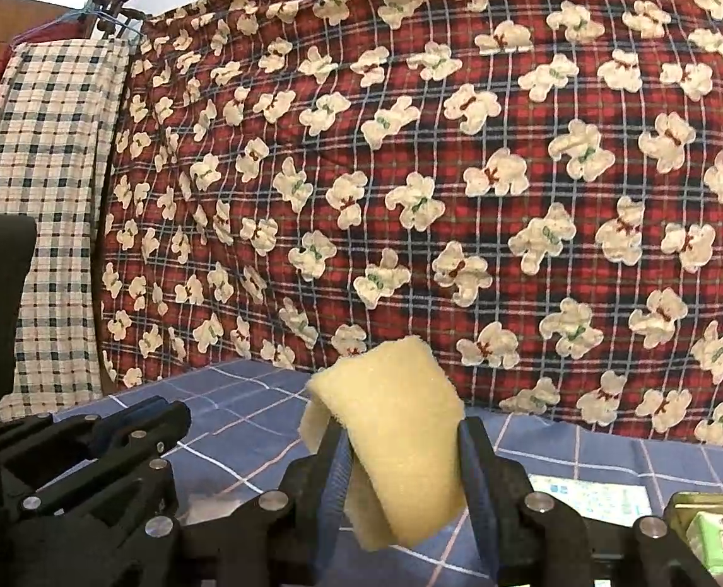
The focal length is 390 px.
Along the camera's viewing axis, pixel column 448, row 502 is 105 millimetres out.
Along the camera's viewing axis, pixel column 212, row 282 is 687 millimetres out.
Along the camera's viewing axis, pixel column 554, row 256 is 392 millimetres out.
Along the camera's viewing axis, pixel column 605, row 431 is 393 millimetres out.
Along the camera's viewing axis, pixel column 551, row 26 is 373 millimetres out.
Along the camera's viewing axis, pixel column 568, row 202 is 376 millimetres out.
